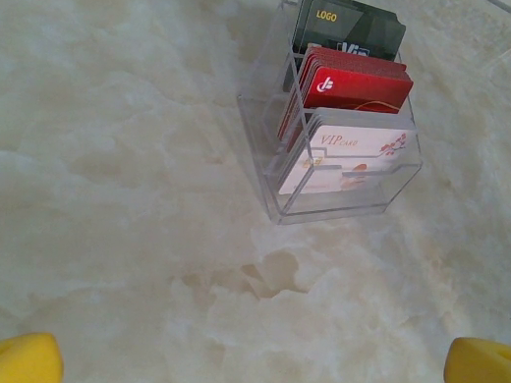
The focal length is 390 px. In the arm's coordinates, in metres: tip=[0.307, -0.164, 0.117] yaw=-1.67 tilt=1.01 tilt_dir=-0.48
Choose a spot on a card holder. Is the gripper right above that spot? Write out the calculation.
Card holder: at (367, 191)
Going straight down, the gripper lands at: (136, 374)
Gap right in the picture ≈ 0.151 m
Gap up in the picture ≈ 0.132 m
Picture right, in the arm's axes = (cos(yaw), sin(yaw)) = (cos(-1.67), sin(-1.67)) = (-0.099, -0.995)
Picture up, in the arm's axes = (-sin(yaw), cos(yaw)) = (0.995, -0.099)
Move = gap right × picture right + gap up × picture up = 0.151 × (-0.099, -0.995) + 0.132 × (0.995, -0.099) = (0.116, -0.163) m
Target = tip + move = (0.307, -0.164) + (0.116, -0.163) = (0.423, -0.327) m
Length of the move = √(0.116² + (-0.163)²) = 0.200 m
Lined up (within 0.02 m)? 0.200 ≥ 0.02, so no
